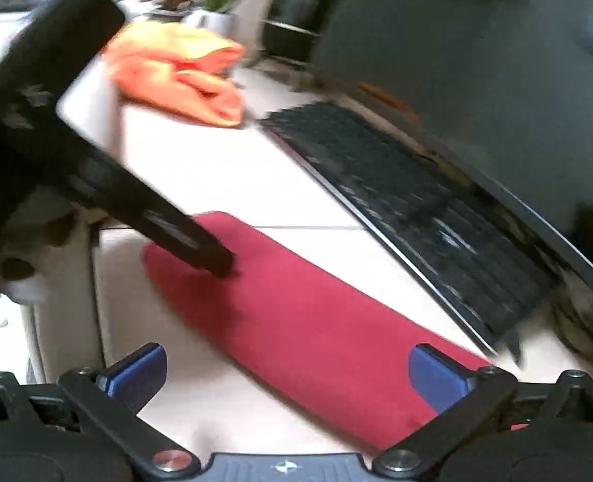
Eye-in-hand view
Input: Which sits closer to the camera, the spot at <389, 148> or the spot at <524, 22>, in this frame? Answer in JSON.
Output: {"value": "spot at <524, 22>"}
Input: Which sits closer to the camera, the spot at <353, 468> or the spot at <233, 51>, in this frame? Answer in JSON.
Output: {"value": "spot at <353, 468>"}
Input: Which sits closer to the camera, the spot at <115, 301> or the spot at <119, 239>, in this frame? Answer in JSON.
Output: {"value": "spot at <115, 301>"}
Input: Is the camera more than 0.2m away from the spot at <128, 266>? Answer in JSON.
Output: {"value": true}
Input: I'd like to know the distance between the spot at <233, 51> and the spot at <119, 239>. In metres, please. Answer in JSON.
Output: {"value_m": 0.357}
